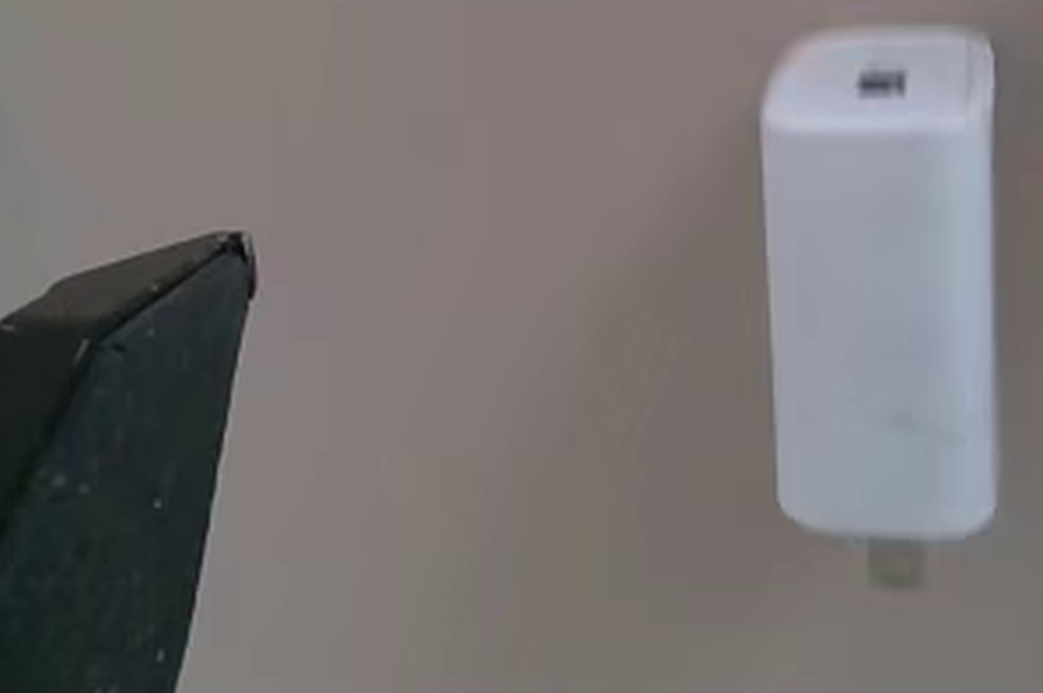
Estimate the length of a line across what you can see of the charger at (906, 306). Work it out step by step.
Actual size: about 2.2 cm
Opposite edges: (768, 306), (992, 306)
Size in the image = 992 - 768 = 224 px
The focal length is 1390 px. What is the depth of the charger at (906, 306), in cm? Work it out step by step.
Distance = focal length * actual size / size in the image = 1390 * 2.2 / 224 = 13.7 cm
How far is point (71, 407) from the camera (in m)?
0.071
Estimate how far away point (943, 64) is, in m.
0.147
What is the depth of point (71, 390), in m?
0.071
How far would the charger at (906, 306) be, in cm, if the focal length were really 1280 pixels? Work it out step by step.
Distance = focal length * actual size / size in the image = 1280 * 2.2 / 224 = 12.6 cm
